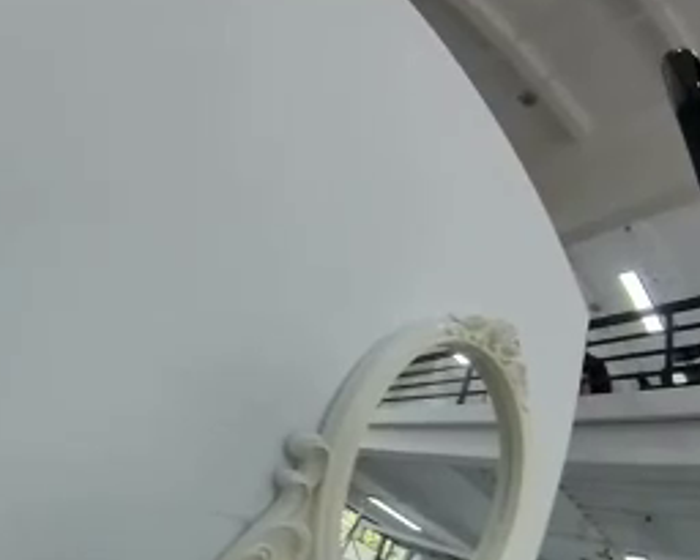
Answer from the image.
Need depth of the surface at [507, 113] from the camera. 580.5 centimeters.
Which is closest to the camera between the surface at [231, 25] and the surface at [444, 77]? The surface at [231, 25].
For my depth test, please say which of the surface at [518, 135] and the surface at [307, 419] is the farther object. The surface at [518, 135].
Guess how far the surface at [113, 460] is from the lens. 43.5 centimeters.
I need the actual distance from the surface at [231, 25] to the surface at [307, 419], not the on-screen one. 80.2 centimeters.
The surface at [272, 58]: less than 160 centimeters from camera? Yes.
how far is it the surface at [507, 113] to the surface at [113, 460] 639.4 centimeters.
